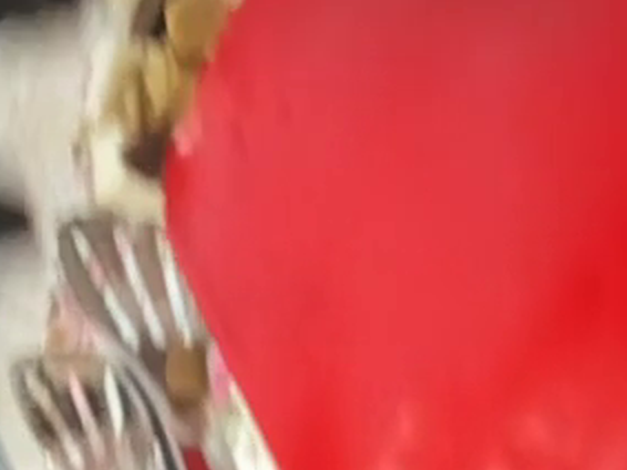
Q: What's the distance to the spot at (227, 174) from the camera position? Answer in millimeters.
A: Approximately 246 millimeters
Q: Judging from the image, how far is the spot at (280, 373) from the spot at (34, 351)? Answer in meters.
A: Approximately 0.340 meters
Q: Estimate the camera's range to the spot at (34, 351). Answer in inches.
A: Approximately 20.8 inches
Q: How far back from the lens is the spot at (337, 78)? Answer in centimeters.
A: Approximately 21.5 centimeters
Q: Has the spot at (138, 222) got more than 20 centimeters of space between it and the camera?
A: Yes
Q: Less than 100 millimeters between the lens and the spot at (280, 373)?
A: No
